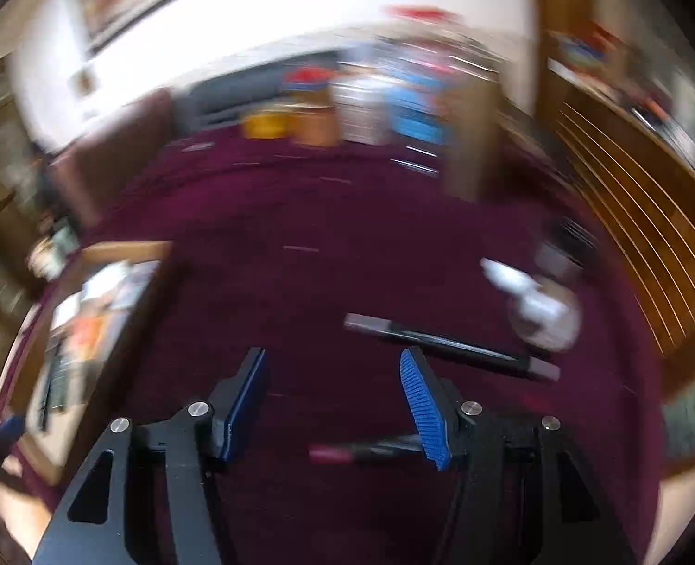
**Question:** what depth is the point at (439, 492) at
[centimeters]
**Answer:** 14.1

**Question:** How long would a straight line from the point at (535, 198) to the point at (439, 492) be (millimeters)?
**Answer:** 352

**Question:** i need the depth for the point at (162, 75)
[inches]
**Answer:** 49.7

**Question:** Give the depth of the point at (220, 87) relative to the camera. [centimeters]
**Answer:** 121.0

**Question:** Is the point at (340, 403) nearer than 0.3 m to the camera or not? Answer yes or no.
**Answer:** Yes.

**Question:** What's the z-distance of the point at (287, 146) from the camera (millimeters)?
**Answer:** 475

